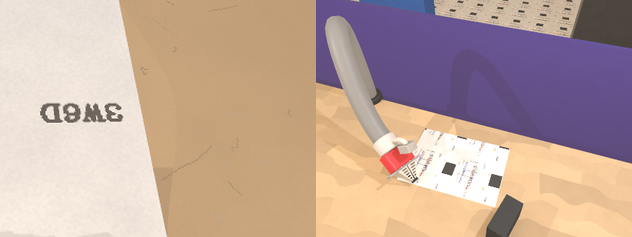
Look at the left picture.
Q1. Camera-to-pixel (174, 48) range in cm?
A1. 15.1 centimetres.

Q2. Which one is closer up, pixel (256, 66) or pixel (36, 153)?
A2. Pixel (36, 153).

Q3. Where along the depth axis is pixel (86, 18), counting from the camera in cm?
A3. 14.9 centimetres.

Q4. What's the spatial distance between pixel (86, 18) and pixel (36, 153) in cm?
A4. 4.0 centimetres.

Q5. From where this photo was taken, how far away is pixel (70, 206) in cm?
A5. 11.9 centimetres.

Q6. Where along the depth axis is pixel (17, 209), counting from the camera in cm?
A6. 11.7 centimetres.

